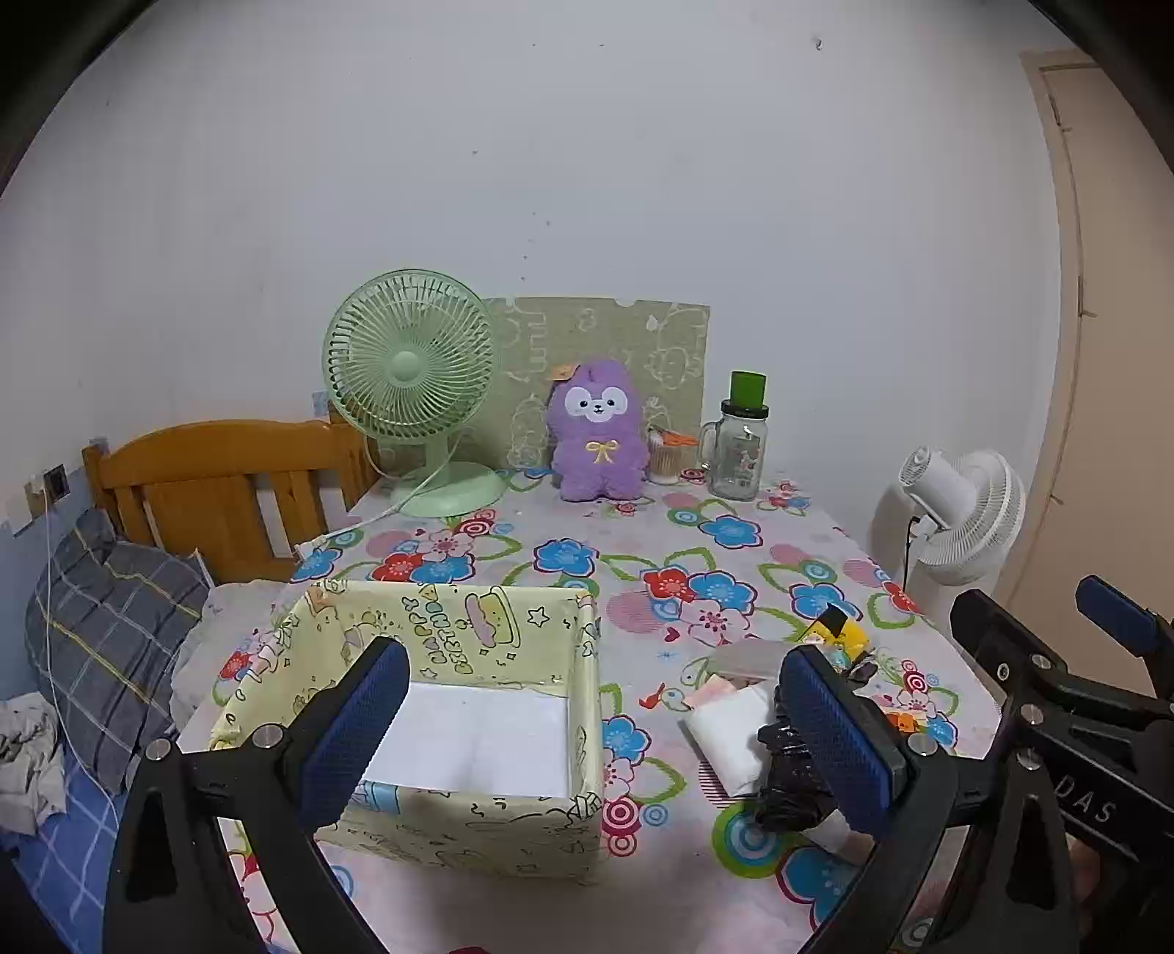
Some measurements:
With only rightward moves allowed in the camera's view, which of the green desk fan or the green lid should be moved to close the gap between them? The green desk fan
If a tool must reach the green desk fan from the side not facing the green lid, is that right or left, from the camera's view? Left
